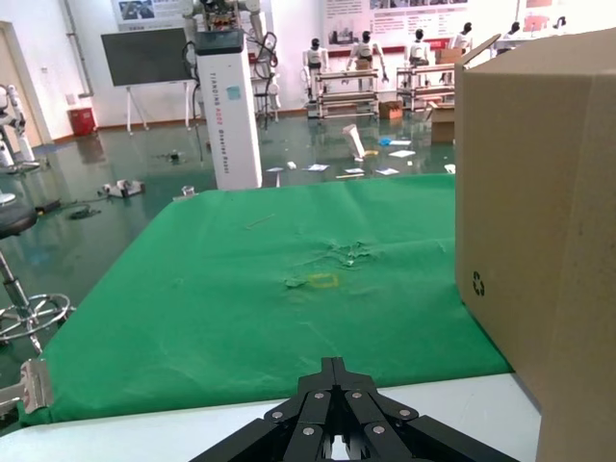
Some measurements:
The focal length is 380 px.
<question>Tell me how far it is between the surface at (603, 215) and the surface at (305, 86).
A: 1.7 m B: 2.6 m C: 4.0 m D: 6.2 m</question>
<answer>D</answer>
<question>Camera-to-surface at (72, 300) range?
A: 1.9 m B: 1.2 m</question>
<answer>A</answer>
<question>Looking at this photo, what's the depth of the surface at (157, 53)?
A: 11.1 m B: 5.5 m</question>
<answer>B</answer>
<question>Camera-to-surface at (179, 110) range?
A: 1.0 m B: 3.3 m C: 1.8 m D: 6.1 m</question>
<answer>D</answer>
